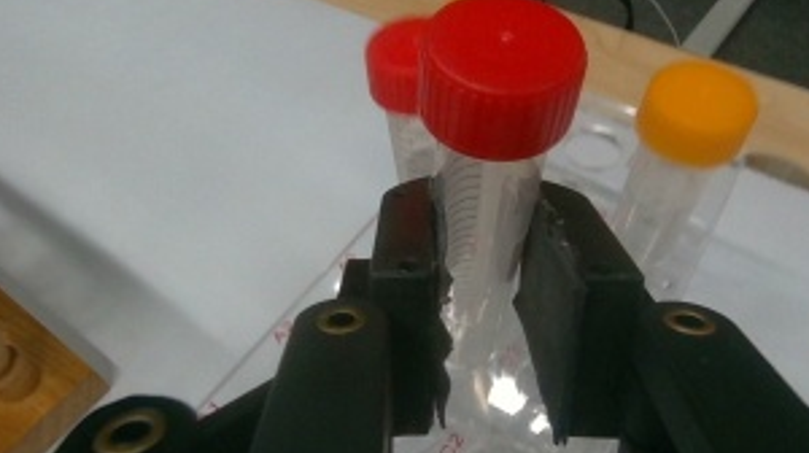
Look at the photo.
* **the orange cap at (699, 103) width, estimated:** 2.0 cm
* **the red cap at (505, 49) or the orange cap at (699, 103) nearer camera:** the red cap
